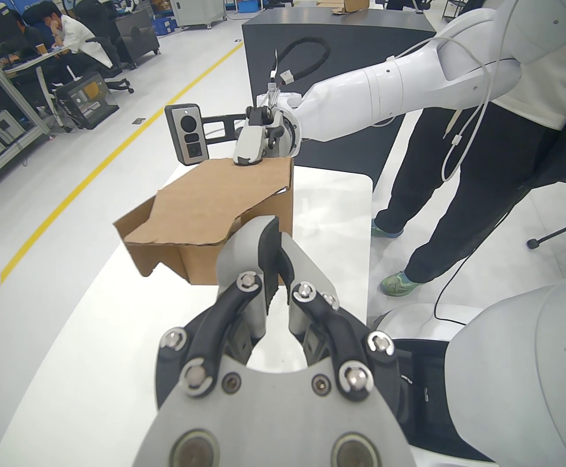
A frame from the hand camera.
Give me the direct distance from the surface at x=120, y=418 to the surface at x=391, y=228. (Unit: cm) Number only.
127.6
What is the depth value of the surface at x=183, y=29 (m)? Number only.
4.622
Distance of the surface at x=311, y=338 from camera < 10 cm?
yes
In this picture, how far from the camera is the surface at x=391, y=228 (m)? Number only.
1.161
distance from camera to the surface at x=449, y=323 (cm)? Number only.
65.3
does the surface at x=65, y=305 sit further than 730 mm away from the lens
yes
